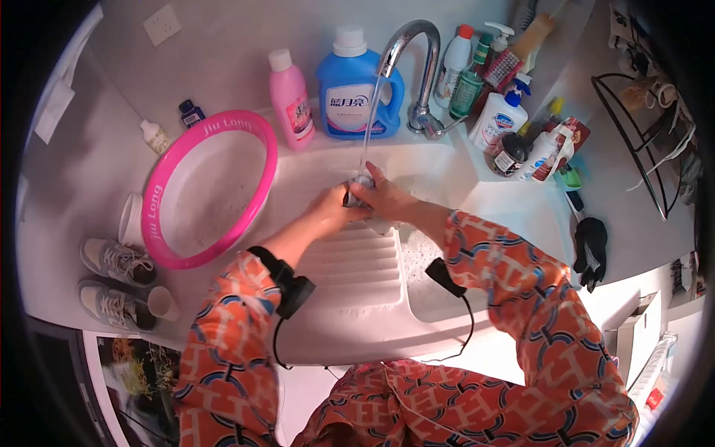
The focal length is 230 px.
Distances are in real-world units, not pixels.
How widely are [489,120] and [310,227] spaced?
40.1cm

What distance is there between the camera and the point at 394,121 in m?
0.47

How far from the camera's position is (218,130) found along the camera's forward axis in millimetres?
424

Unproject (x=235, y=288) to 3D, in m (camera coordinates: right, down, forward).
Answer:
(-0.138, 0.065, 0.214)

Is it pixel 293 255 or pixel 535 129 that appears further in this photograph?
pixel 535 129

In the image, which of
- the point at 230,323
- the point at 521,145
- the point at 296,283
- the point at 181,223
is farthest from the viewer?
the point at 181,223

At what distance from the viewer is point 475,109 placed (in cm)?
45.1

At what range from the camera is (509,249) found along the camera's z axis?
0.23 m

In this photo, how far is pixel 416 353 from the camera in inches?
14.20

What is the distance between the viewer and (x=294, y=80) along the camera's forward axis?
34.9cm

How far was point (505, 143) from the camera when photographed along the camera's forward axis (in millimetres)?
357

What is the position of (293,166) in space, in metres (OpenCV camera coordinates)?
(-0.158, -0.143, 0.489)

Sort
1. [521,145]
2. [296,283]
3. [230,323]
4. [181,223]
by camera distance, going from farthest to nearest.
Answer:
1. [181,223]
2. [521,145]
3. [296,283]
4. [230,323]

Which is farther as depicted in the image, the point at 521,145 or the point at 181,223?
the point at 181,223

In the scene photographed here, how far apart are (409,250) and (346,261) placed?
7.68 inches

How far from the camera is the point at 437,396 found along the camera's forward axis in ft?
0.74

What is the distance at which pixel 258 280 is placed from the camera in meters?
0.24

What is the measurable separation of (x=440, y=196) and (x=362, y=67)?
383 millimetres

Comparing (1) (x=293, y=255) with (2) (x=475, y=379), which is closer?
(2) (x=475, y=379)

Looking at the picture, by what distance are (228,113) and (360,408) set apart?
614 millimetres

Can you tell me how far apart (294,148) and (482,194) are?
46.3 centimetres

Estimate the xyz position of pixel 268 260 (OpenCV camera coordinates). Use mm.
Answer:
(-119, 40, 267)

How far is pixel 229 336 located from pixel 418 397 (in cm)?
25.1
